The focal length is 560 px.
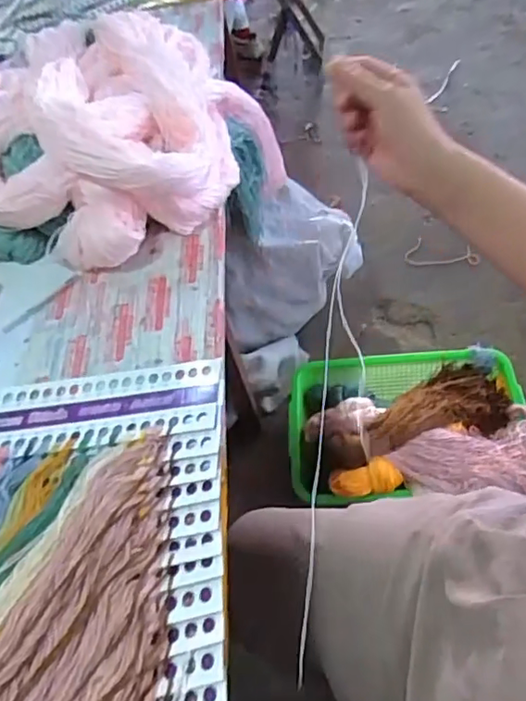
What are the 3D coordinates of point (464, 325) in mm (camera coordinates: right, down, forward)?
(504, -61, 1334)

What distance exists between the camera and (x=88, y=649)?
16.32 inches

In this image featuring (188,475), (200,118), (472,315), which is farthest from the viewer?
(472,315)

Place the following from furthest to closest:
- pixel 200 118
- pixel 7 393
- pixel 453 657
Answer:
pixel 200 118 > pixel 7 393 > pixel 453 657

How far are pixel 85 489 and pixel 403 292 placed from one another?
1.124m

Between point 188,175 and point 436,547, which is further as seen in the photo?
point 188,175

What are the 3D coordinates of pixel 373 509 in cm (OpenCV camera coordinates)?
(13.0, 18.4, 62.9)

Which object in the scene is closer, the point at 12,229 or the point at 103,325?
the point at 103,325

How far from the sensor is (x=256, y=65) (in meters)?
2.340

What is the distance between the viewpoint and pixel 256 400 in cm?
117.8

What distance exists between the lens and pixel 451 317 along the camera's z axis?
1353 mm

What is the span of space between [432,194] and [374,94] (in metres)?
0.093

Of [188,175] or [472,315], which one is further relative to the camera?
[472,315]

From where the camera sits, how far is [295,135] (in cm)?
204.3

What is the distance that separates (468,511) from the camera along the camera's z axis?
0.508 metres

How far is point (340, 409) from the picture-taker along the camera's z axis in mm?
1039

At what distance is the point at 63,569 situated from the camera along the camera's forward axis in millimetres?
449

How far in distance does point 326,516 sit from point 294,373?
58.6cm

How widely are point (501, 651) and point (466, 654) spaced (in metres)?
0.037

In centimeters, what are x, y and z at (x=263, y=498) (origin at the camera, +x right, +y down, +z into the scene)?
(0.9, 33.4, 126.0)

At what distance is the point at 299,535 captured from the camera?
0.638 metres

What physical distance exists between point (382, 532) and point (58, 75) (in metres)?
0.717

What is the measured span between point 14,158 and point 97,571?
505 millimetres
